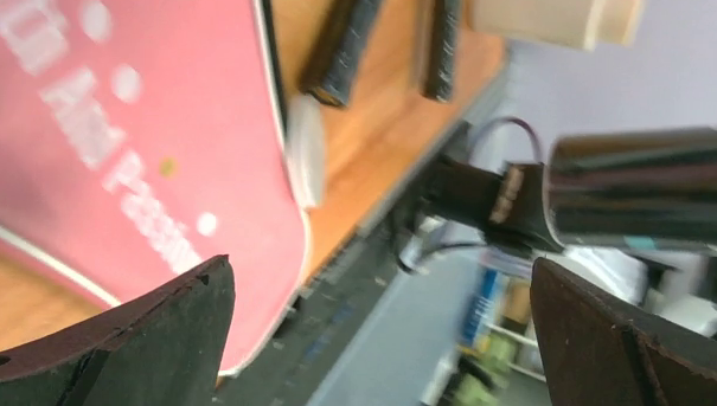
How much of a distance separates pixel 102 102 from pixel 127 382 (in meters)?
0.112

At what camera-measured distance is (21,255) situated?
0.165 meters

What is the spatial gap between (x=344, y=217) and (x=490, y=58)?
13.74 inches

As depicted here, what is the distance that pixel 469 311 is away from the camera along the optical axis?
99.6 centimetres

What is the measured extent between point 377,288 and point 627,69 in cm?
46.8

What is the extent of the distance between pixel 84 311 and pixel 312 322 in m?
0.208

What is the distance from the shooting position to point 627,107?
2.305 feet

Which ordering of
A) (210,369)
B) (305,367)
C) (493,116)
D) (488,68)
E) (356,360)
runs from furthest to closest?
(493,116) → (488,68) → (356,360) → (305,367) → (210,369)

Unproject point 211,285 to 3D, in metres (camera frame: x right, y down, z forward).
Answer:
(-0.036, 0.021, 0.129)

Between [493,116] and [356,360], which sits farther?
[493,116]

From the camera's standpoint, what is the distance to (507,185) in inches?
19.12

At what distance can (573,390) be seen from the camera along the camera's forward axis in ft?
0.366

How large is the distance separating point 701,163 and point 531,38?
12.25 inches

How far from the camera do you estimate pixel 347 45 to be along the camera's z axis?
28.7 centimetres

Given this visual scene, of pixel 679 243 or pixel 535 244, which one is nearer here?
pixel 679 243

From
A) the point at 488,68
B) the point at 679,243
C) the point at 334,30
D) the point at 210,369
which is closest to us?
the point at 210,369

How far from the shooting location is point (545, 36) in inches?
19.43

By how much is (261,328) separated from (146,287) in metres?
0.102

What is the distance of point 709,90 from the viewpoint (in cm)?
63.8

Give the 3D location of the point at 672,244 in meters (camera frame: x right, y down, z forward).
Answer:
(0.157, 0.021, 0.246)

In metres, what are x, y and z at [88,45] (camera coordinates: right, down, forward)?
(-0.082, -0.048, 0.160)

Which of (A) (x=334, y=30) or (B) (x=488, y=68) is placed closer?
(A) (x=334, y=30)

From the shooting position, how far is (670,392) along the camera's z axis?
74mm
